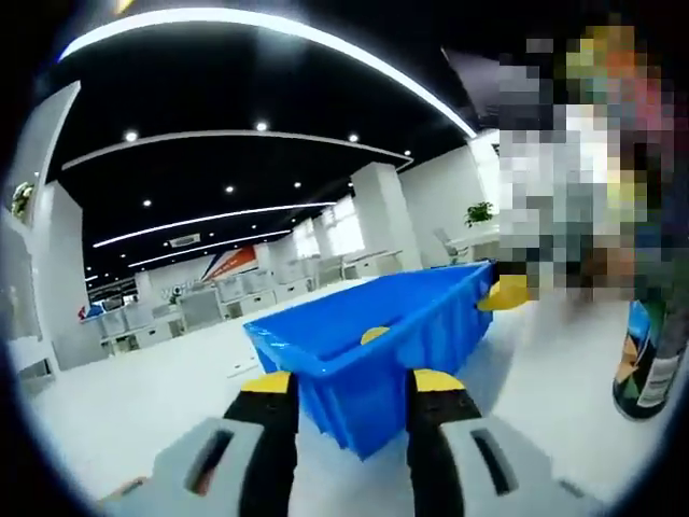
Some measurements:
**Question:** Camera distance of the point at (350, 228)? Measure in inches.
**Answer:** 233.4 in

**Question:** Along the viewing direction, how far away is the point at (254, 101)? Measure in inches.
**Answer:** 77.5 in

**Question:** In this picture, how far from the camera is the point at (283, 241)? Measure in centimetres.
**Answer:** 639.0 cm

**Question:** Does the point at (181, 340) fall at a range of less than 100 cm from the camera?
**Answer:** yes

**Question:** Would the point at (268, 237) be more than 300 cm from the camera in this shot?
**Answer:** yes

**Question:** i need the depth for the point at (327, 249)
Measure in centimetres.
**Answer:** 660.0 cm

